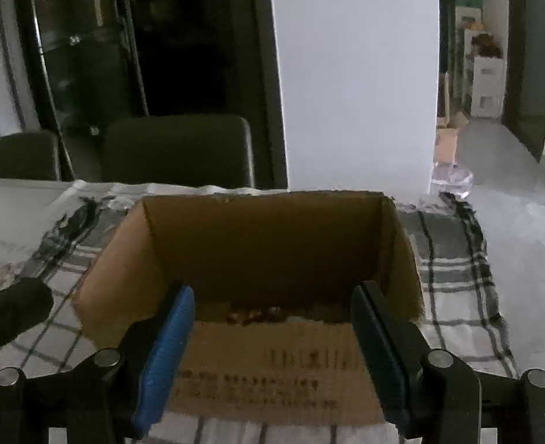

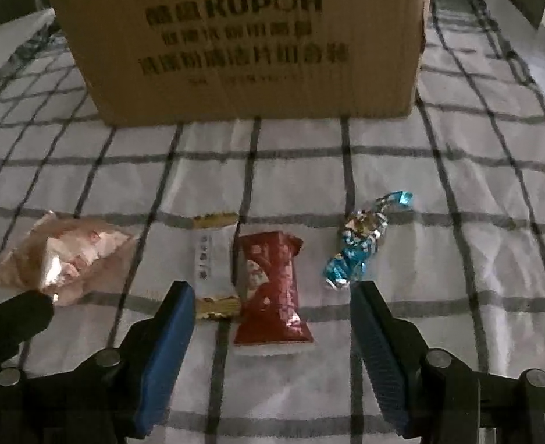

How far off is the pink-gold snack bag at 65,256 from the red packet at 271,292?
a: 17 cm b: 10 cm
b: 10 cm
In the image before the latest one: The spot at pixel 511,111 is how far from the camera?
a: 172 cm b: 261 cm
b: 261 cm
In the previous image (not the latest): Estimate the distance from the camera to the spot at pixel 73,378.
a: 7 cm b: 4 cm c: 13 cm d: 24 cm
a: 7 cm
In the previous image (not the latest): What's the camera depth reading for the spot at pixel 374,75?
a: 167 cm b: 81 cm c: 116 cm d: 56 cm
c: 116 cm
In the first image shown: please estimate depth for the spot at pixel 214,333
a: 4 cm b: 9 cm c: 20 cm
c: 20 cm
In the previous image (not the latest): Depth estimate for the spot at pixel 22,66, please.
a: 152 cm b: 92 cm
a: 152 cm
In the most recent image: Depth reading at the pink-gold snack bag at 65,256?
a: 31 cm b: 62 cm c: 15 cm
c: 15 cm
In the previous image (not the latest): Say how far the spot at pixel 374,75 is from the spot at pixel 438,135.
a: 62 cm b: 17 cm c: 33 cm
a: 62 cm
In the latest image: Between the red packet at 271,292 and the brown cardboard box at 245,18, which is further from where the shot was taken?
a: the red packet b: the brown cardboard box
b: the brown cardboard box
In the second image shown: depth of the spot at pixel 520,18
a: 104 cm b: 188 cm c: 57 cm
b: 188 cm
